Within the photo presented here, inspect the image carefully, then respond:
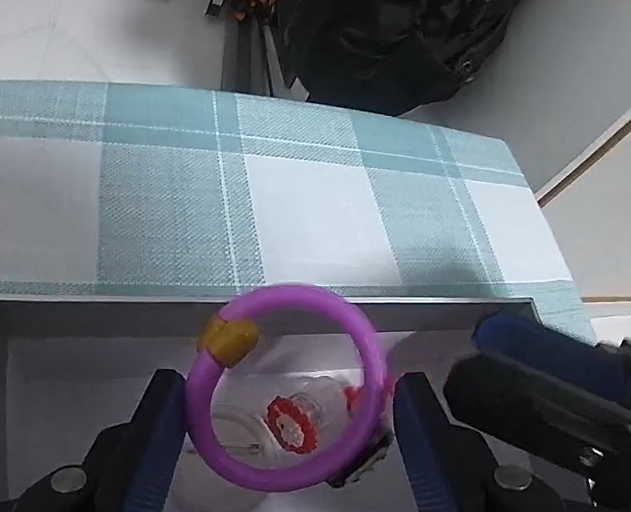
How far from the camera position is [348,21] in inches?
16.92

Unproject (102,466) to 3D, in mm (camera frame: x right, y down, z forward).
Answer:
(-38, 38, 77)

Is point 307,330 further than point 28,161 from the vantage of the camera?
No

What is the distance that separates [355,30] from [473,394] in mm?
404

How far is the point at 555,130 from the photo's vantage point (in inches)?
15.84

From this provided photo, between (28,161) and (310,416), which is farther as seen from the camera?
(28,161)

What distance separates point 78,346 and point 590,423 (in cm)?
13.7

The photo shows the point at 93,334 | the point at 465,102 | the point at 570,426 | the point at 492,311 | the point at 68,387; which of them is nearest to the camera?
the point at 570,426

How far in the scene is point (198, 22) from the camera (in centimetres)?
96.9

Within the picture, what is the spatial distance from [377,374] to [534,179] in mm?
377

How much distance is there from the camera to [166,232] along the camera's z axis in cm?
20.1

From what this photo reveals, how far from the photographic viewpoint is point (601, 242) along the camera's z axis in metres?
0.579

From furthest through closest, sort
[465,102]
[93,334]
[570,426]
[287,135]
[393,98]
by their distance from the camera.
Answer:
[465,102] → [393,98] → [287,135] → [93,334] → [570,426]

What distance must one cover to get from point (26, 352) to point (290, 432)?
0.303 ft

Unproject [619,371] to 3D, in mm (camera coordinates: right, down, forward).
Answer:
(100, 37, 137)

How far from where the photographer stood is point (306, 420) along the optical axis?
161 mm

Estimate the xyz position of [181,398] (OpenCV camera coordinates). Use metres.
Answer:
(-0.030, 0.033, 0.107)

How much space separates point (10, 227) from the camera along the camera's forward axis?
0.170 meters

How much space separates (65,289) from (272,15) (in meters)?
0.930

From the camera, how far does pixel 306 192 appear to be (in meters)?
0.245

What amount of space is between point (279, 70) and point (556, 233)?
621 mm

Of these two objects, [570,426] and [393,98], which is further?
[393,98]

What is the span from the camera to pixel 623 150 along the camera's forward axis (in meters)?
0.382
